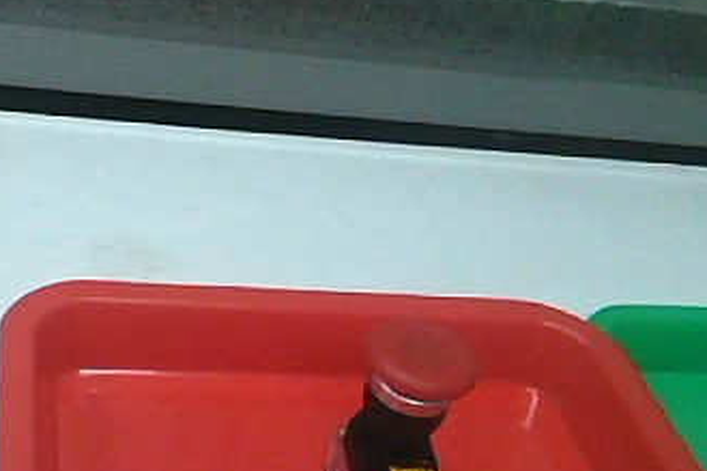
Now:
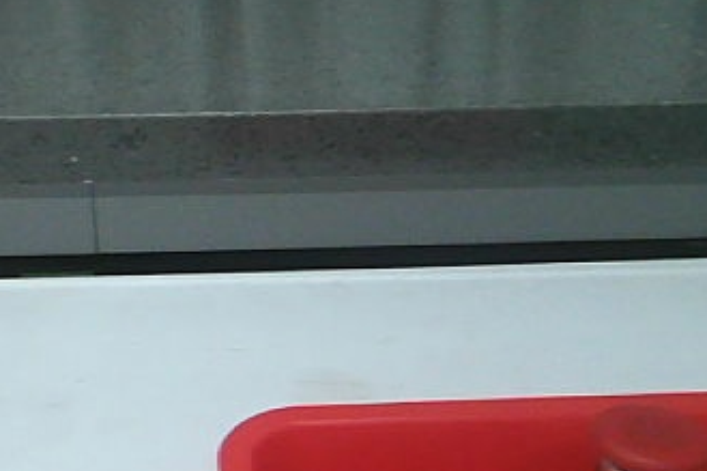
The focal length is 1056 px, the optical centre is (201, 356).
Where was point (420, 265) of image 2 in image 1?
[236, 128]
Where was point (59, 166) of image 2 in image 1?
out of view
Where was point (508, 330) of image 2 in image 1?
[312, 209]
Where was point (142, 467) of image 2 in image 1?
out of view
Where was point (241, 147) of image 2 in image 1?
out of view
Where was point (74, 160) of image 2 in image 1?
out of view
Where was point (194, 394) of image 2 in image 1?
out of view
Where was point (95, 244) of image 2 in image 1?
out of view
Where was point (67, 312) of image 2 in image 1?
out of view
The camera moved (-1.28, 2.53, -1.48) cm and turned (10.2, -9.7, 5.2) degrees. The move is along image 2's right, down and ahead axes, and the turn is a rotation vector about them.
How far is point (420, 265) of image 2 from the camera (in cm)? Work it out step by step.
Same point in image 1: (236, 128)
Lens distortion: small
With the camera's turn undone = (236, 128) rotated by (-10.2, 9.7, -5.2) degrees = (403, 307)
Shift in y = 307 - 265 = 42 px
Pixels from centre = 307 - 356 = -49 px
Depth = (focal length · move down - pixels from centre · move ahead) / shift = (1056 · 2.53 - (-49) · (-1.48)) / 42 = (2671.68 - 72.52) / 42 = 2599.16 / 42 = 61.9 cm
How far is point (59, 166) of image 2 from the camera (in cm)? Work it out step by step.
Same point in image 1: out of view, so can't triangulate
Depth by eye ≈ 58.2 cm
